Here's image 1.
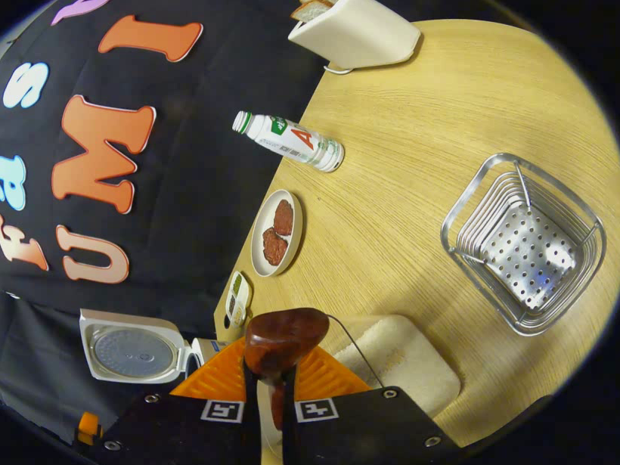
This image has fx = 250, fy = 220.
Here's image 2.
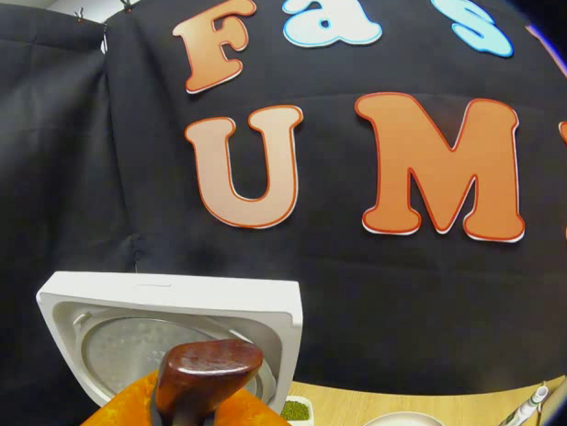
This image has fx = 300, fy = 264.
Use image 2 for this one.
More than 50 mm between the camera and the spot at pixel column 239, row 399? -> yes
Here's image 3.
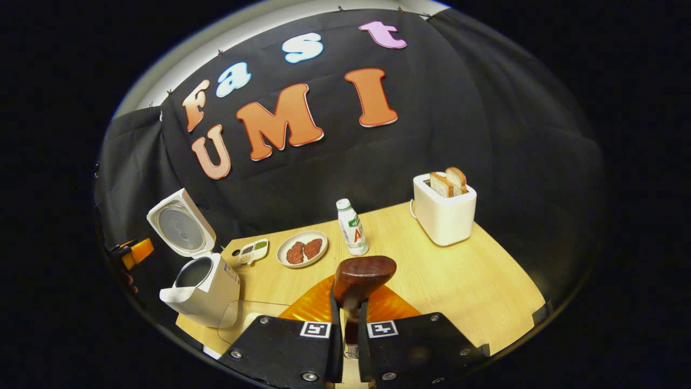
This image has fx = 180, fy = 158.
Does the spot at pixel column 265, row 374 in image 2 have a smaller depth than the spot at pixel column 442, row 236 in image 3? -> yes
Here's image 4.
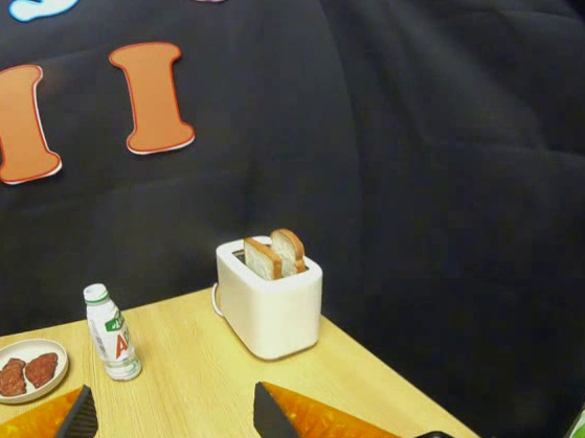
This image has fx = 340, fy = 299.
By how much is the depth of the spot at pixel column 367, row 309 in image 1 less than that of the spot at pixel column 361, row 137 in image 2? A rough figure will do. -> 288 mm
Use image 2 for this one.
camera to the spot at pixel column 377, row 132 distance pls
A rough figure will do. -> around 571 mm
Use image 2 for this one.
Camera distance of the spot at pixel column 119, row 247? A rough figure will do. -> around 820 mm
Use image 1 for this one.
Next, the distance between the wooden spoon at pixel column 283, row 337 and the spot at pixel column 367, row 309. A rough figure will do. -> around 245 mm
